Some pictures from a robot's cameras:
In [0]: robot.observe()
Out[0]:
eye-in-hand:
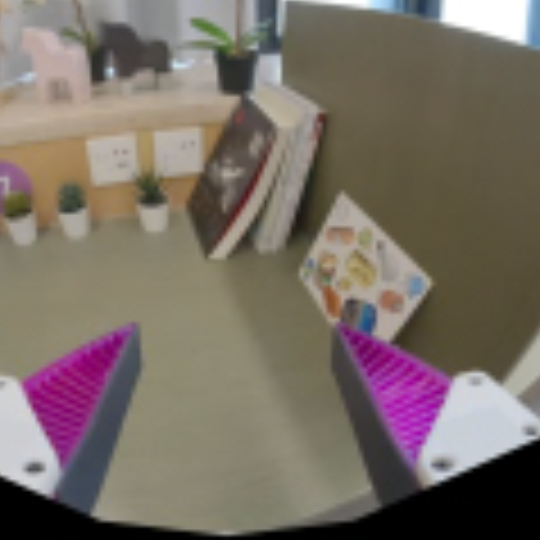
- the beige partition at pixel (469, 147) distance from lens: 31.5 centimeters.
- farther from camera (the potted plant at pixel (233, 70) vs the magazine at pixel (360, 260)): The potted plant.
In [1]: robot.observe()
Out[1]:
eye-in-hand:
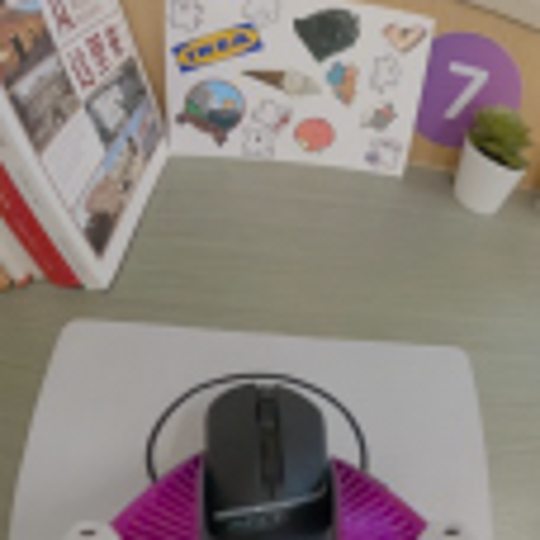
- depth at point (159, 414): 20.4 centimeters.
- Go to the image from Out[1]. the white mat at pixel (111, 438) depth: 19.3 centimeters.
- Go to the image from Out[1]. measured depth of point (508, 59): 27.0 centimeters.
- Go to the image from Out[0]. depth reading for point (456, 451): 7.9 centimeters.
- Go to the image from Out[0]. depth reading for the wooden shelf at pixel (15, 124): 53.3 centimeters.
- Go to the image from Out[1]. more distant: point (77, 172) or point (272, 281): Point (272, 281).
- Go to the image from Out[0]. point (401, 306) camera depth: 44.1 centimeters.
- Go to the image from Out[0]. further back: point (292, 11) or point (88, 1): Point (88, 1).
